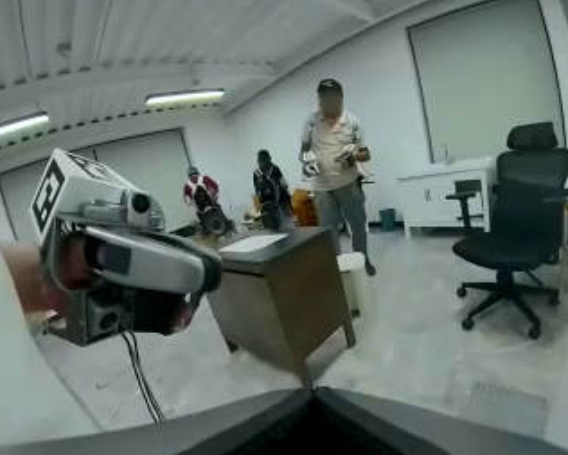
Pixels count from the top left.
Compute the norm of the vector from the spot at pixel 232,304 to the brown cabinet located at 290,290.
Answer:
About 0.43 metres
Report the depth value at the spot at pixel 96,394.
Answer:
About 1.60 metres
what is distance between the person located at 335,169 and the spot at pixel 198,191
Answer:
About 2.46 metres
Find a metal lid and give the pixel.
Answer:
Not in this picture
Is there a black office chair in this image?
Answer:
Yes
